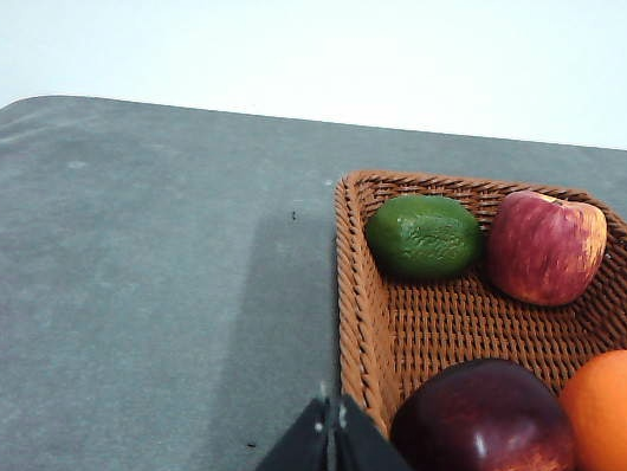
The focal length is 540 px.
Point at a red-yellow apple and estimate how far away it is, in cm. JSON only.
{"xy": [547, 247], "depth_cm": 32.5}
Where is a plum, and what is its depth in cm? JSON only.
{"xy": [480, 431], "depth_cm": 19.3}
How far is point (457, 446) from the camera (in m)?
0.19
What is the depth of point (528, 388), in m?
0.21
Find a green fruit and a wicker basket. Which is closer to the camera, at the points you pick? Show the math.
Green fruit: at (422, 236), depth ≈ 34.3 cm
Wicker basket: at (360, 313), depth ≈ 24.5 cm
Depths: 24.5 < 34.3
Closer: wicker basket
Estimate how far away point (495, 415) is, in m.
0.20
